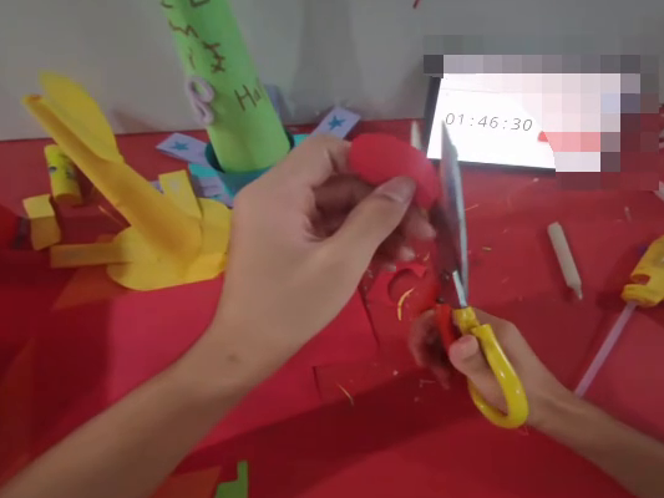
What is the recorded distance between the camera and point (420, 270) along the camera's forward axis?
0.37 meters

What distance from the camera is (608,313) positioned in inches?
13.12

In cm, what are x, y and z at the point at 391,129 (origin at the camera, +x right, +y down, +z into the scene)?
(7.2, -17.8, 50.3)

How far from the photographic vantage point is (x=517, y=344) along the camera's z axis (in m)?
0.24

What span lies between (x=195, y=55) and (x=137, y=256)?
0.23 meters

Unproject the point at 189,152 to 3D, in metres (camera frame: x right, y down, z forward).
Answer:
(-0.159, -0.139, 0.512)

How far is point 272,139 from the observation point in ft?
1.29

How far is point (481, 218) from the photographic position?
41.7 cm

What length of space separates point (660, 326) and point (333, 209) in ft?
1.11

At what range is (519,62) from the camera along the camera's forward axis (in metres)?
0.41

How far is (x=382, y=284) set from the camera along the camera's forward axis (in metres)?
0.37

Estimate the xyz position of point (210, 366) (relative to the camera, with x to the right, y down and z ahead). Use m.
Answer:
(-0.053, 0.068, 0.169)

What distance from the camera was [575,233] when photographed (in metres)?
0.39

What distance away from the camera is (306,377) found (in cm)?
32.0

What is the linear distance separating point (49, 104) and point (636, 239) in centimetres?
48.4

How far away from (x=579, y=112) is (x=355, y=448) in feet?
2.05

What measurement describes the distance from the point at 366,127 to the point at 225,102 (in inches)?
8.22
